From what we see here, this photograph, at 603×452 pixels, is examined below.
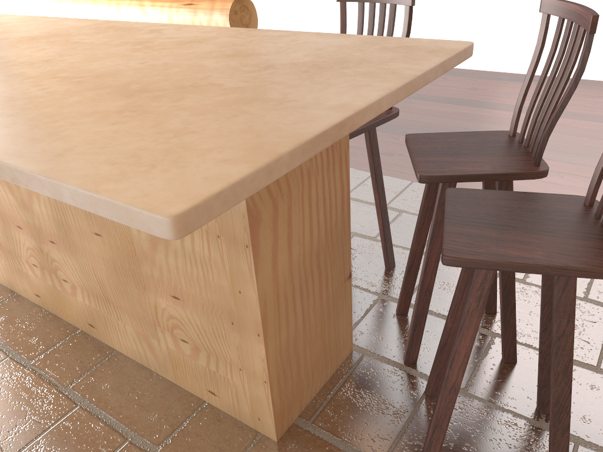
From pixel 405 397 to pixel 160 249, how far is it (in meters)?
1.07

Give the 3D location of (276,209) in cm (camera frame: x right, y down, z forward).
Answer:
(-7, -5, 150)

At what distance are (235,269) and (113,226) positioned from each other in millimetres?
572

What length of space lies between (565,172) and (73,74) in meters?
3.23

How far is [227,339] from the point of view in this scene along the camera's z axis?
173cm

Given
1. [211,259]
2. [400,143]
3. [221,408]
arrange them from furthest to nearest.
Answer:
1. [400,143]
2. [221,408]
3. [211,259]

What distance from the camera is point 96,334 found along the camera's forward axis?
7.77ft

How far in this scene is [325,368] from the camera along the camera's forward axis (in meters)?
2.04

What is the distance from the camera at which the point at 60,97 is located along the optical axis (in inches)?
49.6

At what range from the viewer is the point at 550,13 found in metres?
1.73

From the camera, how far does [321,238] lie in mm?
1757

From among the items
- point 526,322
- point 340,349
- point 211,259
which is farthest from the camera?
point 526,322

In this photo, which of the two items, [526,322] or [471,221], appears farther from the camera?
[526,322]

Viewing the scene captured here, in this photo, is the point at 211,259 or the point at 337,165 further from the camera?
the point at 337,165

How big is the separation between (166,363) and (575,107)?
4.31m

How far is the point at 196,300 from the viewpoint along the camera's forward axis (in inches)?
68.4

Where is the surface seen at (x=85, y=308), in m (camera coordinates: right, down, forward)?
(-0.95, 0.37, 2.31)

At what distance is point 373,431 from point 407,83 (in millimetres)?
1253

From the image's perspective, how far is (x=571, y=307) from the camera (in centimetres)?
135

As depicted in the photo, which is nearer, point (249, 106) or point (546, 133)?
point (249, 106)

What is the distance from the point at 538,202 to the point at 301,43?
34.0 inches

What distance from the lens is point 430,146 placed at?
1900 mm

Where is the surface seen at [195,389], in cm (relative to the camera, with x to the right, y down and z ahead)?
(-42, 64, 204)
